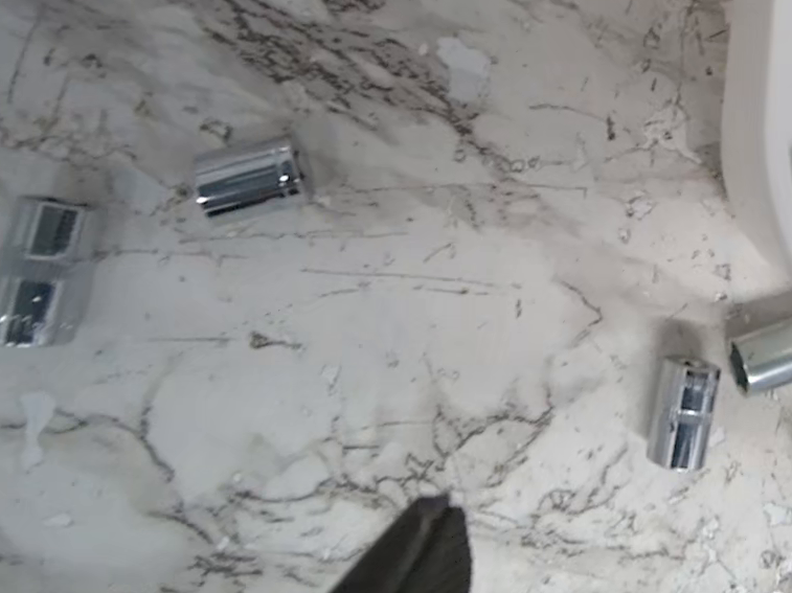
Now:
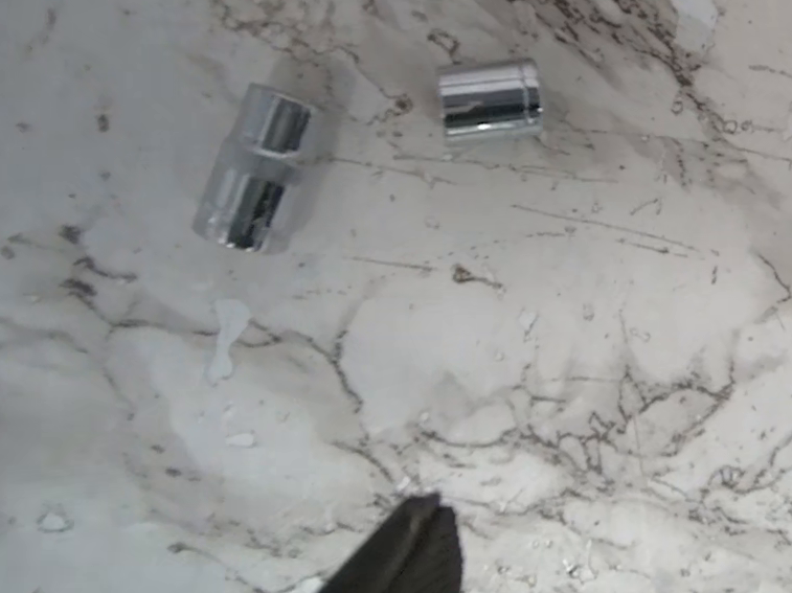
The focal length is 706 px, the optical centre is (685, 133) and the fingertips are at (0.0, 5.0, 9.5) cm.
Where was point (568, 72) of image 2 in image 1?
[344, 139]
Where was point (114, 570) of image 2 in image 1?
out of view
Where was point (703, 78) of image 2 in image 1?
[483, 125]
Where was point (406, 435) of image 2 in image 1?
[220, 497]
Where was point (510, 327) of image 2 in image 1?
[313, 384]
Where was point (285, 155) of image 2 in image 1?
[55, 256]
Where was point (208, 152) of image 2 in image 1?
out of view
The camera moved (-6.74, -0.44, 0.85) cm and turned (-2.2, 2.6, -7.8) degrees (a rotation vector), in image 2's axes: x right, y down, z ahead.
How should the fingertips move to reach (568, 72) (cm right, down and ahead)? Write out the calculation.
In image 1: (344, 139)
Lens distortion: small
Corrected for the turn = (344, 139) rotated by (2.2, -2.6, 7.8) degrees = (307, 62)
Parallax in x = 307 - 568 = -261 px
Pixels from centre = 307 - 685 = -378 px
Depth = (focal length × move right - pixels from centre × move ahead) / parallax = (706 × (-6.74) - (-378) × 0.85) / (-261) = (-4758.44 - (-321.3)) / (-261) = -4437.14 / (-261) = 17.0 cm
Right of the camera = (x - centre x) × depth / focal length = (568 - 685) × 17.0 / 706 = -2.8 cm
Down from the camera = (y - centre y) × depth / focal length = (72 - 133) × 17.0 / 706 = -1.5 cm
From the fingertips = (right, down, depth) - fingertips = (-2.8, -1.5, 17.0) - (0.0, 5.0, 9.5) = (-2.8, -6.5, 7.5) cm
If I closed now, would that point be between the fingertips? no
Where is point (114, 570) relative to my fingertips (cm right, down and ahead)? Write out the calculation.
In image 1: out of view, so can't triangulate
Estimated depth ≈ 14.2 cm
Right of the camera ≈ -11.6 cm
Down from the camera ≈ 8.3 cm
From the fingertips = (right, down, depth) - fingertips = (-11.6, 8.3, 14.2) - (0.0, 5.0, 9.5) = (-11.6, 3.3, 4.7) cm
If I closed now, would that point be between the fingertips? no
